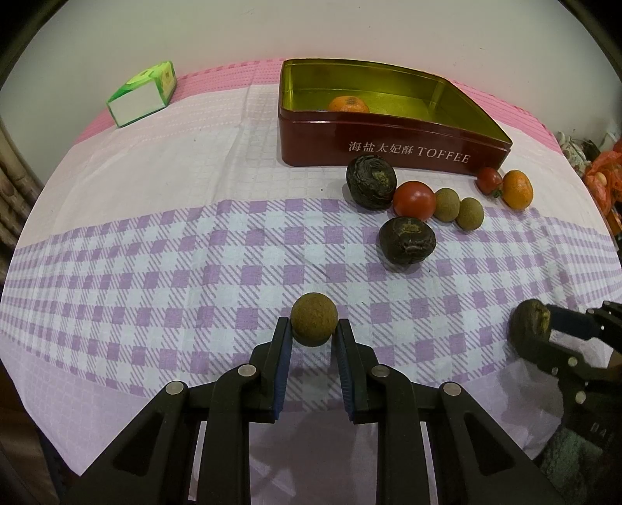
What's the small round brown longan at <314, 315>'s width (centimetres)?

2.4 centimetres

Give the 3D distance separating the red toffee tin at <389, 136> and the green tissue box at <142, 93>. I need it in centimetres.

35.7 centimetres

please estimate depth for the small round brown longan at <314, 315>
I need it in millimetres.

113 millimetres

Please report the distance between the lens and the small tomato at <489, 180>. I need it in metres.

0.168 metres

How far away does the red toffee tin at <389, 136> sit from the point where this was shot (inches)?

6.3 inches

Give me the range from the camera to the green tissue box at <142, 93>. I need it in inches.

8.8 inches

